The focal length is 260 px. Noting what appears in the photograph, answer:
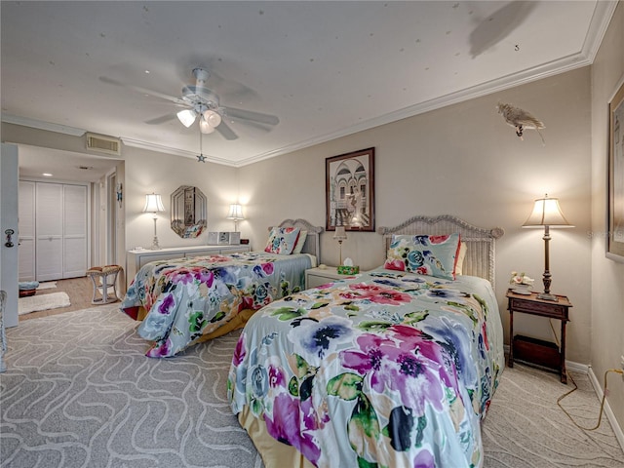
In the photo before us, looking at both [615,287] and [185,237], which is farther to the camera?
[185,237]

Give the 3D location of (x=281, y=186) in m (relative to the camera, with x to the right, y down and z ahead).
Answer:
(-0.56, -0.86, 4.78)

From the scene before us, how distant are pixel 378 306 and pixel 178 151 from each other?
180 inches

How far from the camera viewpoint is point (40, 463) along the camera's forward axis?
1.37 m

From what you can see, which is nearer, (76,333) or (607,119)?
(607,119)

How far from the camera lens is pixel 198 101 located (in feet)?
8.80

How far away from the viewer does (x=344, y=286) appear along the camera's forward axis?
2.20 meters

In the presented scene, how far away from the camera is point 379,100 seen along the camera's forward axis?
2947 millimetres

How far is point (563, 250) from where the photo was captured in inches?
90.0

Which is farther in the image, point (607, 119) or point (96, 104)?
point (96, 104)

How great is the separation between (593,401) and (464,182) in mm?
1998

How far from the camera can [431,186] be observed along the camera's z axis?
303cm

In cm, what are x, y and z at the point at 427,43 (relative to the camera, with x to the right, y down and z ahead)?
(89, -147, 202)

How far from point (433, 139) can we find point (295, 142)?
2179mm

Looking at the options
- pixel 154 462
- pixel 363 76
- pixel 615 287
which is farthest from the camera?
pixel 363 76

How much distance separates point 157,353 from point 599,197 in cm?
391

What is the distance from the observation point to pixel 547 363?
217 cm

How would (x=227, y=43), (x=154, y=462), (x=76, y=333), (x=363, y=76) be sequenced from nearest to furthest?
(x=154, y=462), (x=227, y=43), (x=363, y=76), (x=76, y=333)

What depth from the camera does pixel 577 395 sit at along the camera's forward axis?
6.25 ft

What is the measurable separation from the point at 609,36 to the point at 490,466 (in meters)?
2.77

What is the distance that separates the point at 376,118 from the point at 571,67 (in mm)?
1800

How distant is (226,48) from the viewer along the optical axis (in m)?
2.06

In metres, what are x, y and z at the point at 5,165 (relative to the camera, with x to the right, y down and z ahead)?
(-3.62, -0.81, 3.10)
